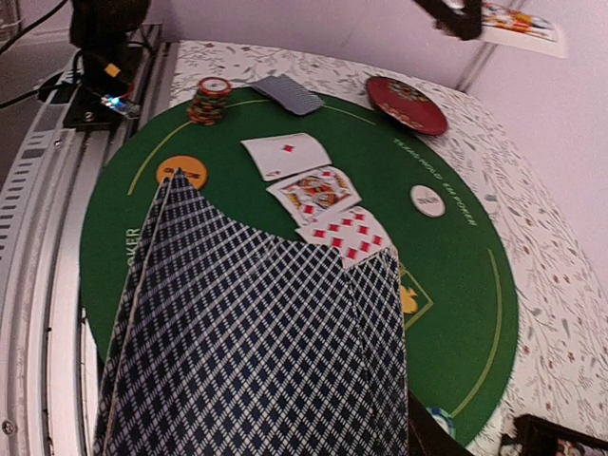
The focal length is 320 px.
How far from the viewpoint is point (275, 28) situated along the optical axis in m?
0.537

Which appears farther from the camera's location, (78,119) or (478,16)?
(78,119)

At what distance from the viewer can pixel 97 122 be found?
29.2 cm

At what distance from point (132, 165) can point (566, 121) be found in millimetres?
749

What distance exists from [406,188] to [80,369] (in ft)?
1.245

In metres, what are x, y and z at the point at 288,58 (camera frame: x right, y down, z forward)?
(-0.030, -0.287, 0.503)

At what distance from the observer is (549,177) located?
1.780 ft

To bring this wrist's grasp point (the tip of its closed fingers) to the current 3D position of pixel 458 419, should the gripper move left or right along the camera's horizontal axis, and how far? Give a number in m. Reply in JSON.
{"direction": "right", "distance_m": 0.134}

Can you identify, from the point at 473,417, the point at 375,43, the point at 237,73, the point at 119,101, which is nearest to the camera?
the point at 473,417

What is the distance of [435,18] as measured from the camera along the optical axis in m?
0.143

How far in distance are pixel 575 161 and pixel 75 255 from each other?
2.584ft

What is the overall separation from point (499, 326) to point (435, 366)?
0.357 feet

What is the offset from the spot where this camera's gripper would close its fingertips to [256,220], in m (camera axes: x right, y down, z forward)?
(-0.046, -0.057, 0.195)

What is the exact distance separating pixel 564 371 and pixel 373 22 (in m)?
0.691

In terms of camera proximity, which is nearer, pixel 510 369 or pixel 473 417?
pixel 473 417

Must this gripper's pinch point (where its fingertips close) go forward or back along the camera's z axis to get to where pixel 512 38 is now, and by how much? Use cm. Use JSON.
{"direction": "forward", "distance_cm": 4.7}

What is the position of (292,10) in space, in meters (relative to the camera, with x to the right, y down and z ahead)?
(-0.026, -0.405, 0.515)

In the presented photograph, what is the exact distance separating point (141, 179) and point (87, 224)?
0.068 meters

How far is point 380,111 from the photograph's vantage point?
1.530ft

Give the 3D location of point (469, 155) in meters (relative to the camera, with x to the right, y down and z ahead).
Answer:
(0.281, -0.121, 0.497)

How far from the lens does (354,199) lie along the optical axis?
338 mm

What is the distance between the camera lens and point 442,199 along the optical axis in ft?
1.292

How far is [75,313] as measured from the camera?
194mm

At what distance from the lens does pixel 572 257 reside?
43.9 cm

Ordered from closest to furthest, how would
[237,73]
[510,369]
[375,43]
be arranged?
[510,369]
[237,73]
[375,43]

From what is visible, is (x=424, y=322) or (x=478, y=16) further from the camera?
(x=424, y=322)

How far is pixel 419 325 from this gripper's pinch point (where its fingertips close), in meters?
0.213
